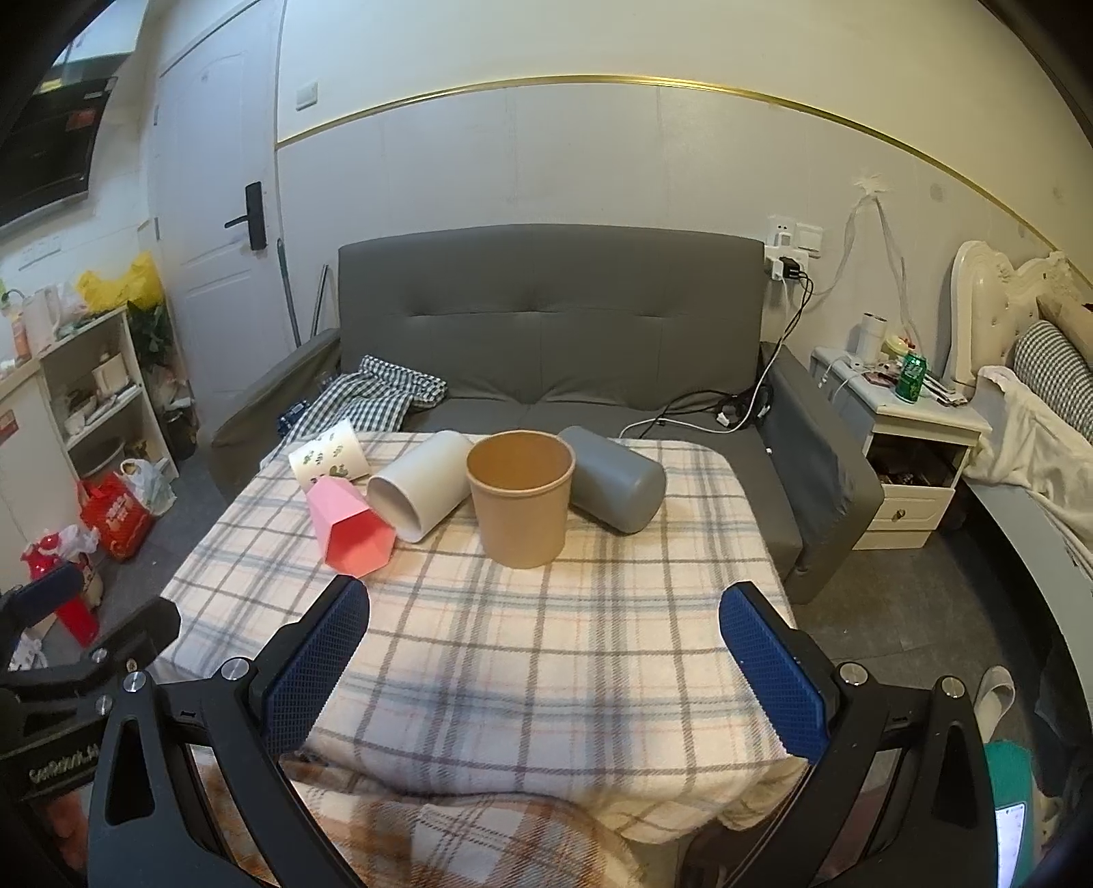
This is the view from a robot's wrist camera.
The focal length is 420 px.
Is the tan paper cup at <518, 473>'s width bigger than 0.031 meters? Yes
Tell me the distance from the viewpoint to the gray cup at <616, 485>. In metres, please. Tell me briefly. Approximately 0.349 meters.
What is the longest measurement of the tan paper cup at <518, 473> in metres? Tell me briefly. It's 0.114 meters long.
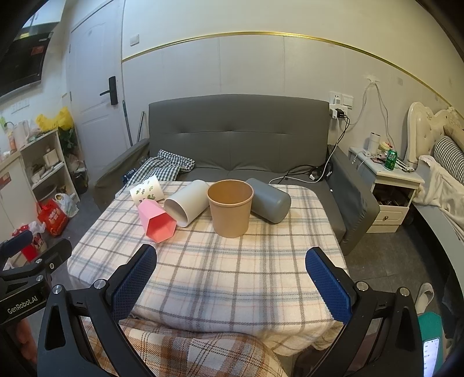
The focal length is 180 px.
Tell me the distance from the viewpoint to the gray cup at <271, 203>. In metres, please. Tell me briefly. Approximately 0.348 meters.
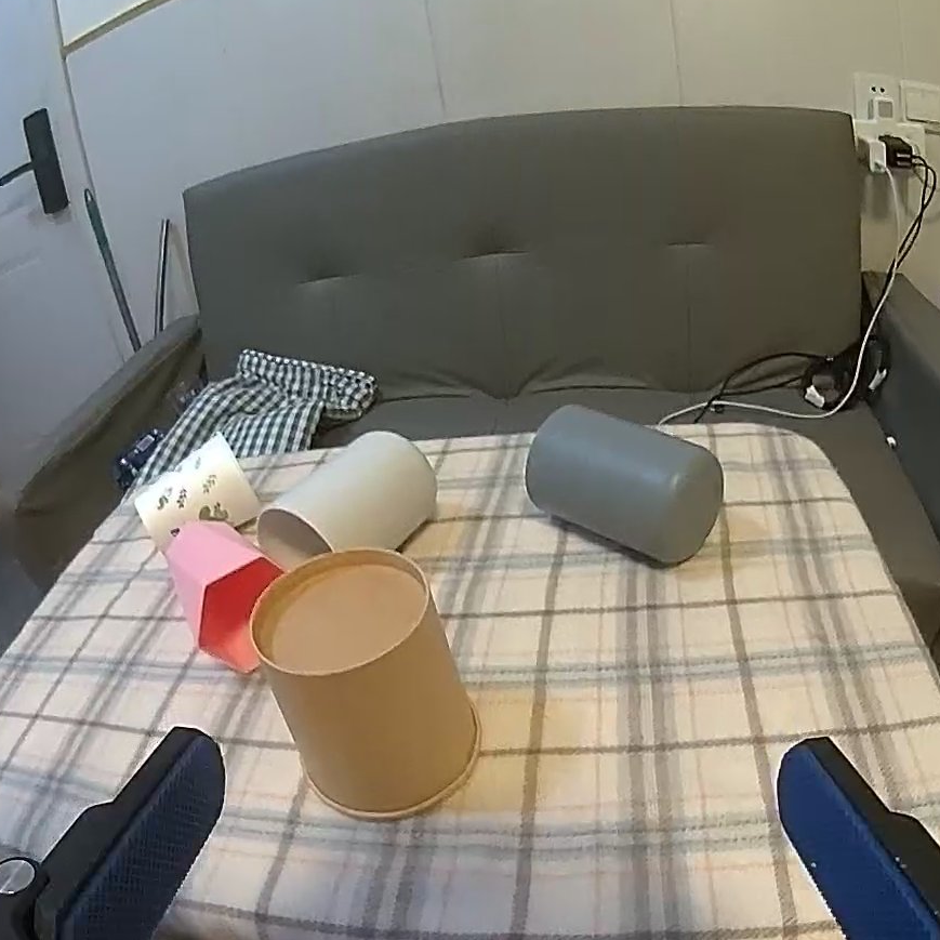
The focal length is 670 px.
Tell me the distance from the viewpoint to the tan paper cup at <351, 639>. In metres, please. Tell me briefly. Approximately 0.242 meters.
